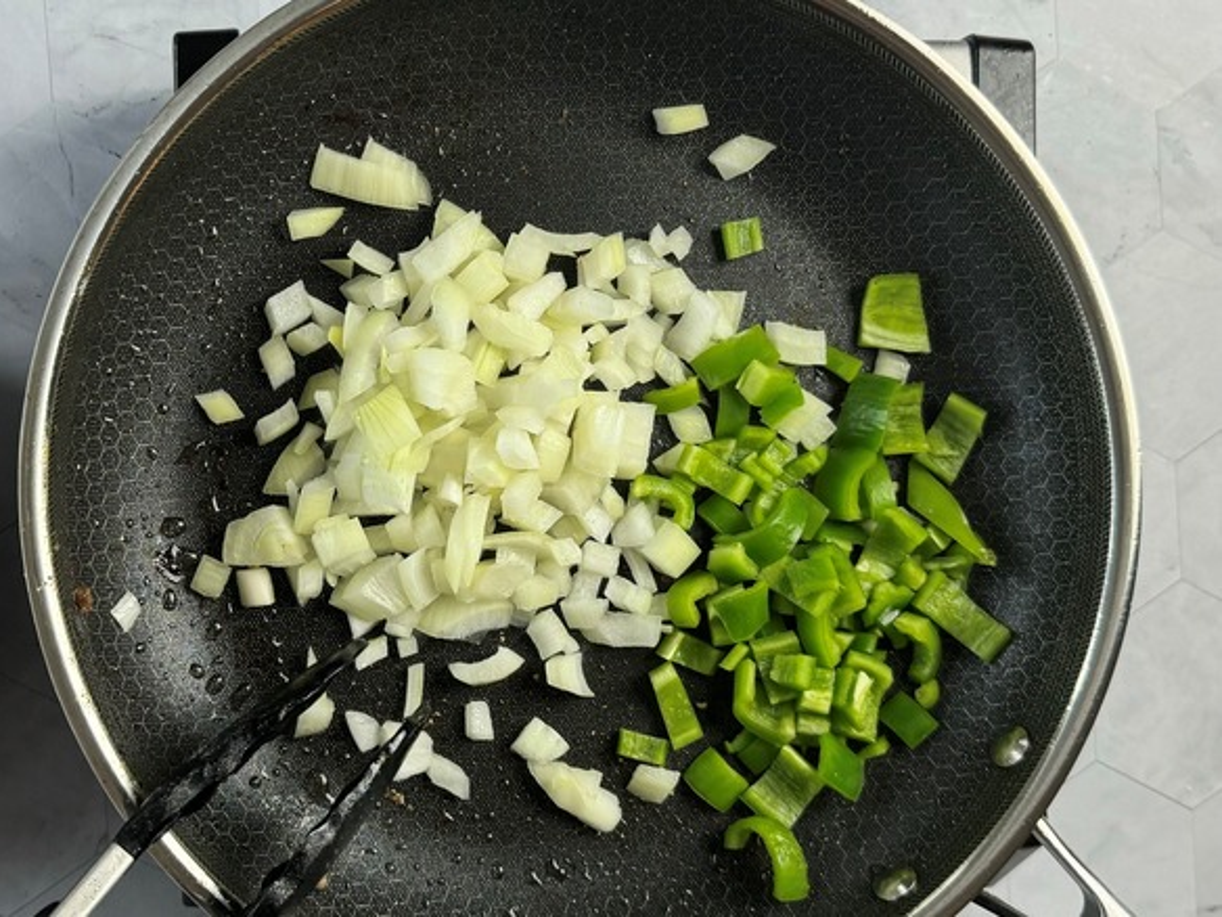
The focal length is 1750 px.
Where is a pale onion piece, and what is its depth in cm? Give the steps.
Pixel: (367, 181)
Endpoints: (312, 166), (421, 193)
Span in the image = sqrt((421 - 312)^2 + (193 - 166)^2) = 112 px
Real span ≈ 3.3 cm
Distance from the camera = focal length * real span / span in the image = 1750 * 3.3 / 112 = 51.6 cm
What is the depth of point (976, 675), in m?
0.523
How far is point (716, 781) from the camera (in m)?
0.518
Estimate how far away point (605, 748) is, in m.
0.524
